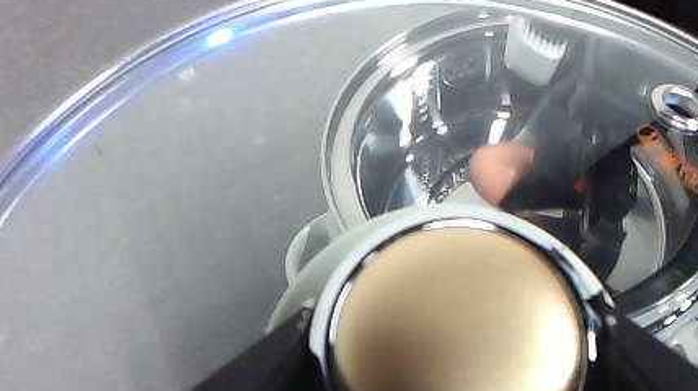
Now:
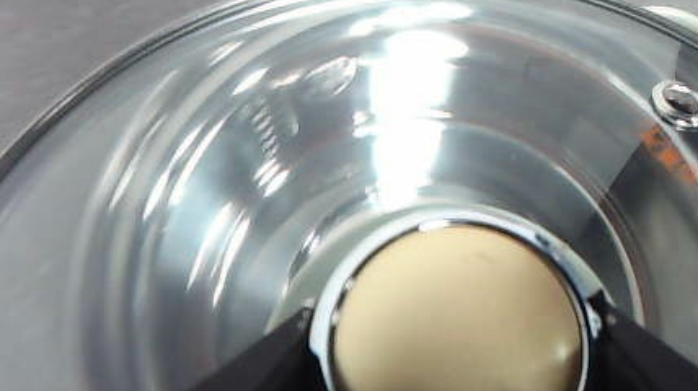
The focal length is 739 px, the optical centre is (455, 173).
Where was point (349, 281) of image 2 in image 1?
moved
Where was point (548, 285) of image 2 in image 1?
moved
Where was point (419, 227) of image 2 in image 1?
moved
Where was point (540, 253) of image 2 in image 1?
moved
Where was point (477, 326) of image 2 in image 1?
moved
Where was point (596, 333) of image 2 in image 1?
on the gripper
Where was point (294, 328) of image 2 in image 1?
on the gripper
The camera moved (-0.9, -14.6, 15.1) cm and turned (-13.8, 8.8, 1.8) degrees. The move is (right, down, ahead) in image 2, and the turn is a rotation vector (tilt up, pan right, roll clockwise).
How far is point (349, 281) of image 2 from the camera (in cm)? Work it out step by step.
Match in image 1: it moved, so can't triangulate
Estimated depth ~ 10.9 cm
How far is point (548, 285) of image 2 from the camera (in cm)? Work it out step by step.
Match in image 1: it moved, so can't triangulate
Estimated depth ~ 10.8 cm
